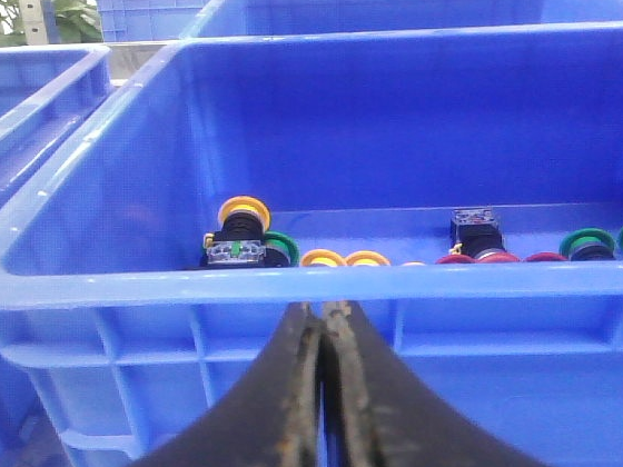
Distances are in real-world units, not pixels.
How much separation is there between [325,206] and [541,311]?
0.34 metres

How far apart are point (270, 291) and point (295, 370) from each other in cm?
7.4

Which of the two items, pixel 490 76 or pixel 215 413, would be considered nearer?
pixel 215 413

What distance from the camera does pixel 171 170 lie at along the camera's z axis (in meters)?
0.39

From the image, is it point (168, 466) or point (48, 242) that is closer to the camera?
point (168, 466)

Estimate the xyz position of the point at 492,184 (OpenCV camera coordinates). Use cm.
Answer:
(16.5, -4.5, 49.6)

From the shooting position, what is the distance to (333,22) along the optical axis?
73.9 cm

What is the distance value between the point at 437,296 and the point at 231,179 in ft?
1.15

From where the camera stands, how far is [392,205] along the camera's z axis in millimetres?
509

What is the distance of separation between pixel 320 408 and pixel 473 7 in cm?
72.2

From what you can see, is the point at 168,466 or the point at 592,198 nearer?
the point at 168,466

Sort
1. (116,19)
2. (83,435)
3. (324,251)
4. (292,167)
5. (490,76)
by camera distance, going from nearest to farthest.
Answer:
(83,435) → (324,251) → (490,76) → (292,167) → (116,19)

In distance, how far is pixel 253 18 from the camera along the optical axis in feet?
2.42

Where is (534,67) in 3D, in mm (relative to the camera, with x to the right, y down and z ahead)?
(182, -136, 440)

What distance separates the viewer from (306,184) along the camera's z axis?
500 mm

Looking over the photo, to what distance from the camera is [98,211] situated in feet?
0.89

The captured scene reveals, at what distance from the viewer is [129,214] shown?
312 millimetres

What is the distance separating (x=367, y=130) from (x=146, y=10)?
3.723 feet

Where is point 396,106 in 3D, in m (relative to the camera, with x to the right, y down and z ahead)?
(0.072, -0.108, 0.459)

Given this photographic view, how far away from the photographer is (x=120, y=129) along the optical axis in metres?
0.30

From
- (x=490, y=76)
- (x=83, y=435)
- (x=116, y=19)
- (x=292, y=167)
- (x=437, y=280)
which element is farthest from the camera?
(x=116, y=19)

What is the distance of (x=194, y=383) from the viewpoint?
0.20 meters

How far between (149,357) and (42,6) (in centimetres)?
137.6
